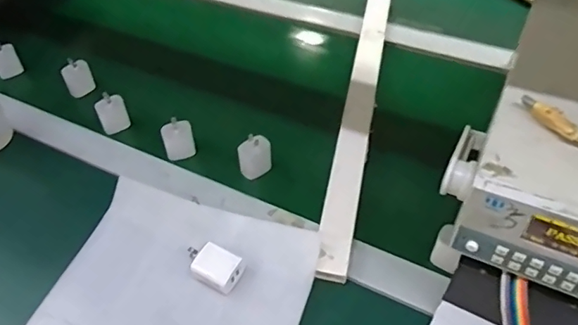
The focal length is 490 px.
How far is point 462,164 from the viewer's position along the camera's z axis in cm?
43.8

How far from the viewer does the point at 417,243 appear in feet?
2.343

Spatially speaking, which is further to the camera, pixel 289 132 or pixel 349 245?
pixel 289 132

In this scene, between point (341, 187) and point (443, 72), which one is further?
point (443, 72)

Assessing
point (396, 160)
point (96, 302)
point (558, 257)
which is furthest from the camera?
point (396, 160)

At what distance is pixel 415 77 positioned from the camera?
831 millimetres

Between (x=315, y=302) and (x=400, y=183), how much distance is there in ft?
0.922

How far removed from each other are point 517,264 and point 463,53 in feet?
1.617

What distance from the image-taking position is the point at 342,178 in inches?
24.45

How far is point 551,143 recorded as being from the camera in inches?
16.64

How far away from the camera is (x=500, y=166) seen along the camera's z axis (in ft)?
1.321

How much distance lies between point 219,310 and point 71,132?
37.3 cm

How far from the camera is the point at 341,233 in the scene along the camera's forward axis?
574 millimetres

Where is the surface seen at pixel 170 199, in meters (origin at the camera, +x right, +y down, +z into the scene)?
(-0.145, 0.045, 0.587)

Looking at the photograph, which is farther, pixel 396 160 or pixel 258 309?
pixel 396 160

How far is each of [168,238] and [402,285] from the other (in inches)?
10.56

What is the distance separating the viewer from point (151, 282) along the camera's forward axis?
0.539m

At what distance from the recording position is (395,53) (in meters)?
0.831

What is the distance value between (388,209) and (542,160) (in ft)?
1.102

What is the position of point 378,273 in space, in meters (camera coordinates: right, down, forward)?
(0.098, 0.124, 0.561)

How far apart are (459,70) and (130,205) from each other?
557 millimetres

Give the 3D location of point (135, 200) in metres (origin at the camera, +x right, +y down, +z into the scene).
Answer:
(-0.188, 0.046, 0.586)

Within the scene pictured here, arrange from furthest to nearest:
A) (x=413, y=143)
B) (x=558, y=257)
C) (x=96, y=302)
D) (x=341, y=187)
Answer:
1. (x=413, y=143)
2. (x=341, y=187)
3. (x=96, y=302)
4. (x=558, y=257)
